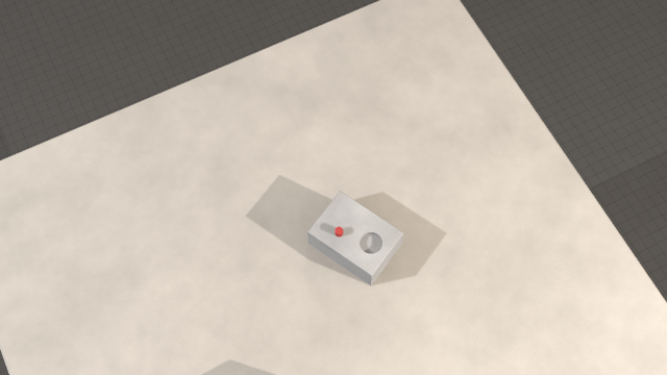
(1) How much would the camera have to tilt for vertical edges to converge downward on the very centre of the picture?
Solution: approx. 25 deg
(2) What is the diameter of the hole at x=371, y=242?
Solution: approx. 20mm
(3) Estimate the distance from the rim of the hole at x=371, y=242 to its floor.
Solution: approx. 5mm
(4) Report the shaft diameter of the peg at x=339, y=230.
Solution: approx. 7mm
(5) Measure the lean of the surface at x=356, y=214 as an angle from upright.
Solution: approx. 90 deg
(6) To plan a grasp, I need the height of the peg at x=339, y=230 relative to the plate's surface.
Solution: approx. 6mm
